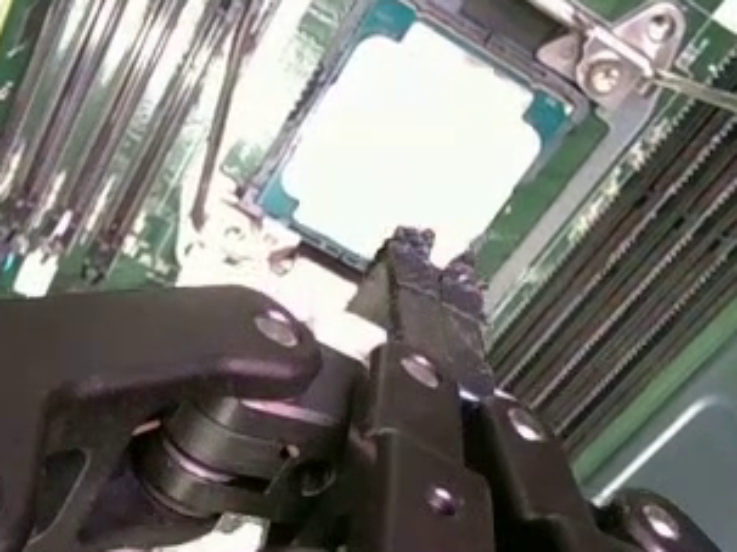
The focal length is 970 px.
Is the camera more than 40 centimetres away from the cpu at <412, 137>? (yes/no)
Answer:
no
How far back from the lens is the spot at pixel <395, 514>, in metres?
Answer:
0.085 metres
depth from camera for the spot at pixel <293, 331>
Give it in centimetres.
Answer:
11.6 centimetres
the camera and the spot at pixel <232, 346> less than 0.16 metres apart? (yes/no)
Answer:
yes
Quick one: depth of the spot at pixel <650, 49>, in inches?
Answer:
7.8 inches
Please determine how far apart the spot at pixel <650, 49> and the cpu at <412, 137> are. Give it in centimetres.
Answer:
5.0 centimetres
